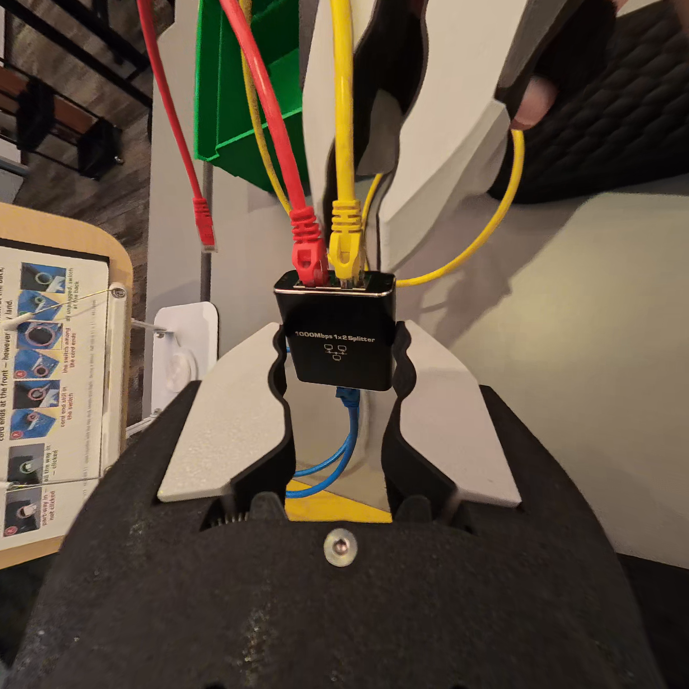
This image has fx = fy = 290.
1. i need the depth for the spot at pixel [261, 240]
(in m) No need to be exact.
0.41 metres
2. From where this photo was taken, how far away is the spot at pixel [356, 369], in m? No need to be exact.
0.14 metres
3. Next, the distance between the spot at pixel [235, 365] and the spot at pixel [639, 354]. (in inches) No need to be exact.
11 inches
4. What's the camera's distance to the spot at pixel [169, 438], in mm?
72 millimetres
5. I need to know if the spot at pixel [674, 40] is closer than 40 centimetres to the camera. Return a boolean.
true
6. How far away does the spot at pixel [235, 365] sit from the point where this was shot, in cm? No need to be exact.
10 centimetres
